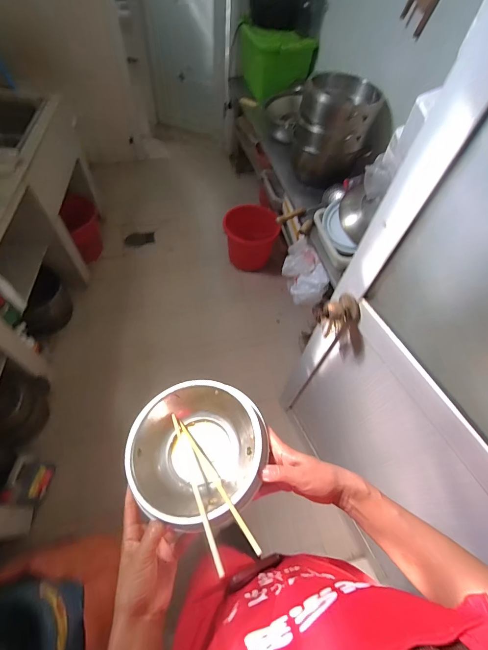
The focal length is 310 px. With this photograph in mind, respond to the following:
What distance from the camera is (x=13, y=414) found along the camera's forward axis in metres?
1.166

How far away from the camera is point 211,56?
82.04 inches

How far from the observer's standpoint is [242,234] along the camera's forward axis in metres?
1.787

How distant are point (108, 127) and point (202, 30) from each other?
2.860ft

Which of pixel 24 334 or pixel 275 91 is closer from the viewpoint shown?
pixel 24 334

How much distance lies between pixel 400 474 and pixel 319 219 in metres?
0.929

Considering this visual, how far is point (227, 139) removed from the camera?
2458mm

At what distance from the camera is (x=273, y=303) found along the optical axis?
1747 millimetres

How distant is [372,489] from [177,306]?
1.677m

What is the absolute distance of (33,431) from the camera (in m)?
1.248

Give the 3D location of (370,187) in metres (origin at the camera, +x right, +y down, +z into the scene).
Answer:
(0.437, -0.476, 1.057)

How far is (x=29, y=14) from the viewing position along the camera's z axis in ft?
5.093

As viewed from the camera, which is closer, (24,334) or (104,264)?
(24,334)

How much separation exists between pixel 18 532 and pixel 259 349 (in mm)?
1260

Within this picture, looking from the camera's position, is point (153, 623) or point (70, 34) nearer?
point (153, 623)

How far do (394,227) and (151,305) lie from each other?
5.256 ft

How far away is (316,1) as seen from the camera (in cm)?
154.5

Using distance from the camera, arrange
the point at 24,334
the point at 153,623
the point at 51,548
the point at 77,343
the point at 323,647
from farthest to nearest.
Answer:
the point at 77,343, the point at 24,334, the point at 51,548, the point at 153,623, the point at 323,647

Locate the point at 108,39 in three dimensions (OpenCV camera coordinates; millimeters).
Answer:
(-784, -1652, 1774)

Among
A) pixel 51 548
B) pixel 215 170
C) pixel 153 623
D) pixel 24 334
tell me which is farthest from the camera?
pixel 215 170

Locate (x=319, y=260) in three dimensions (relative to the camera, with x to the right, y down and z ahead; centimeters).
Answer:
(31.1, -26.7, 125.8)

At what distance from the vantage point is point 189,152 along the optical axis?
8.312 ft

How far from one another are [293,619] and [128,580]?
0.191 meters
